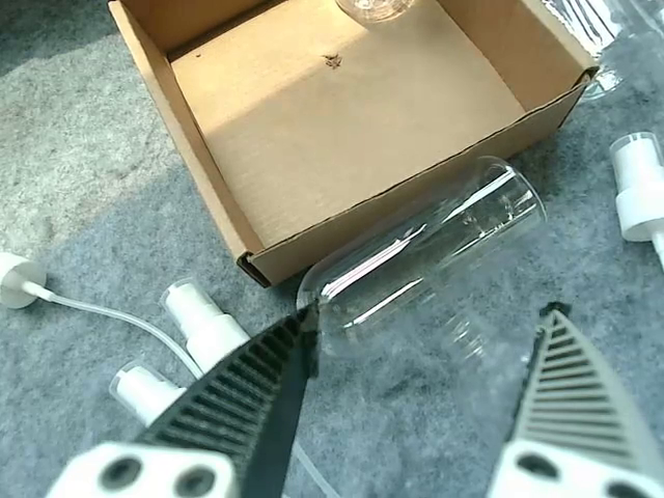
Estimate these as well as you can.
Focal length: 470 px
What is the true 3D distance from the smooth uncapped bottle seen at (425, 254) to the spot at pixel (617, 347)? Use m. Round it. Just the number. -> 0.08
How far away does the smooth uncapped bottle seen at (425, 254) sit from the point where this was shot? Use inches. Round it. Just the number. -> 8
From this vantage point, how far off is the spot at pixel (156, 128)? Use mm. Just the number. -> 244
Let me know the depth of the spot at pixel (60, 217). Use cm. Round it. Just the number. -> 23
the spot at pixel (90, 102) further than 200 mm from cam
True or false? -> true
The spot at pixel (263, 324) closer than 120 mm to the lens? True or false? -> false
